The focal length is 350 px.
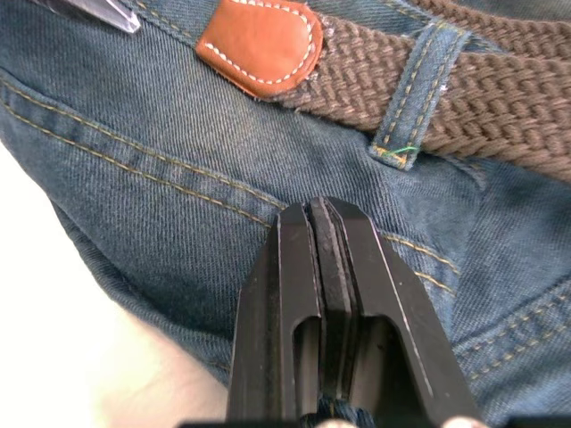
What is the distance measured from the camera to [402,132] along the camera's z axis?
0.10 meters

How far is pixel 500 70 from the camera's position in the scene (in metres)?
0.09

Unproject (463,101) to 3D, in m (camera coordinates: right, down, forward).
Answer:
(0.050, -0.030, 0.096)

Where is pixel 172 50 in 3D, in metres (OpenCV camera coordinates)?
(-0.034, -0.049, 0.108)

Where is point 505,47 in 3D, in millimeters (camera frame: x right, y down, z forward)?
(70, -51, 108)

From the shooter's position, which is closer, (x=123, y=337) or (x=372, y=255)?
(x=372, y=255)

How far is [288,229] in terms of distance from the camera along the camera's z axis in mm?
74

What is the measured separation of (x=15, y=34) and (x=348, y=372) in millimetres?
129

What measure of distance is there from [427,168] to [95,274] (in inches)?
4.04

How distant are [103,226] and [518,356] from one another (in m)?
0.12

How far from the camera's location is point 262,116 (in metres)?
0.11

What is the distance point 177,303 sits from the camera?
96mm

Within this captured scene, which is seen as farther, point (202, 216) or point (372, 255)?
point (202, 216)

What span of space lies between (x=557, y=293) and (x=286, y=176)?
0.08 m

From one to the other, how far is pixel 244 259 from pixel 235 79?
2.08 inches

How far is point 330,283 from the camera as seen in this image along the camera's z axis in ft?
0.20

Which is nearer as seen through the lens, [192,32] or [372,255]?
[372,255]

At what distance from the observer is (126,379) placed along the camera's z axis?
100 millimetres

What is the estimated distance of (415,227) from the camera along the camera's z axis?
0.10 m

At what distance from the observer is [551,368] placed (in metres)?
0.09

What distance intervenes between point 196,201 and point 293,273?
0.143 ft
